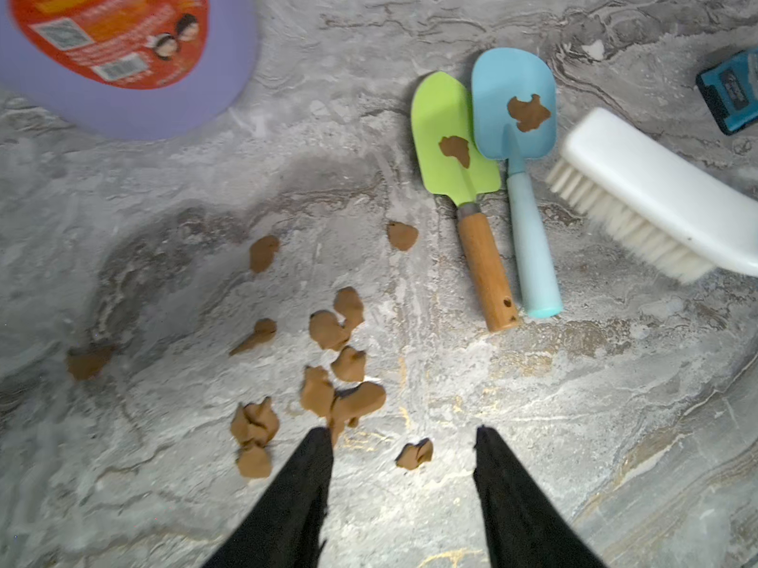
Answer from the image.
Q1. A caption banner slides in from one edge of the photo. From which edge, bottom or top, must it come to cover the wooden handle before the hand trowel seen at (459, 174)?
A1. Bottom

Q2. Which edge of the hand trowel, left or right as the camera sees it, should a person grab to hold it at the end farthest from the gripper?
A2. Right

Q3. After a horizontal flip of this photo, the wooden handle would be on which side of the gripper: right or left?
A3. Left

